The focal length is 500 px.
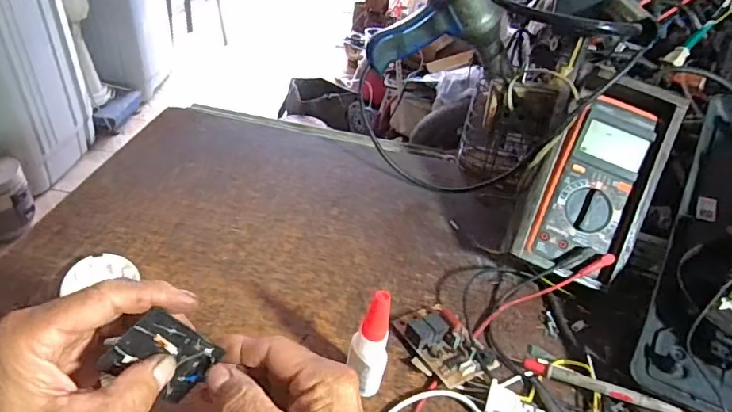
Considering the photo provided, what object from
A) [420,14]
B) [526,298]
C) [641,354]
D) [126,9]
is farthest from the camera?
[126,9]

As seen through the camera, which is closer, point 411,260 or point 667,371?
point 667,371

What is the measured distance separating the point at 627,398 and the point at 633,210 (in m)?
0.18

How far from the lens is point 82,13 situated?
196.7 cm

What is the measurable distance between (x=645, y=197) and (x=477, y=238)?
0.17 metres

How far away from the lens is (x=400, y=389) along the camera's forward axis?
400mm

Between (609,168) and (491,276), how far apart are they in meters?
0.16

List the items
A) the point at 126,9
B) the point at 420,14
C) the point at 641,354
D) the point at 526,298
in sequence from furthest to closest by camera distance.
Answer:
the point at 126,9, the point at 420,14, the point at 526,298, the point at 641,354

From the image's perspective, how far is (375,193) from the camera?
1.916 ft

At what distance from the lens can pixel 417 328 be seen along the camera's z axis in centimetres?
42.6

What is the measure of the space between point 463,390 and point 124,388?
0.26 meters

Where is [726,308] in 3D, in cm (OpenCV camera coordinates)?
(27.6, 7.9, 39.4)

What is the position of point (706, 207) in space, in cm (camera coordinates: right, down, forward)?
(34.2, 0.2, 51.6)

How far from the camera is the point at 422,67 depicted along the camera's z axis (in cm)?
222.3

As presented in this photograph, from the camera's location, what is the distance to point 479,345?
43.3 cm

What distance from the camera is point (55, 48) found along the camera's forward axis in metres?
1.75

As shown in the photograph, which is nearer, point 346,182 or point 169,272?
point 169,272

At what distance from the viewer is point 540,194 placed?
49.4 centimetres

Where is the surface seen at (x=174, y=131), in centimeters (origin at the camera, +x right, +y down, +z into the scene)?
(-25.1, -9.8, 64.0)

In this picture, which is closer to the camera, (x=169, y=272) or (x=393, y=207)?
(x=169, y=272)

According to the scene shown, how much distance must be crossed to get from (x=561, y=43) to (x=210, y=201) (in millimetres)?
435

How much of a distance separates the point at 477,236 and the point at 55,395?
437mm

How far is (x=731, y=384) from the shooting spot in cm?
40.9
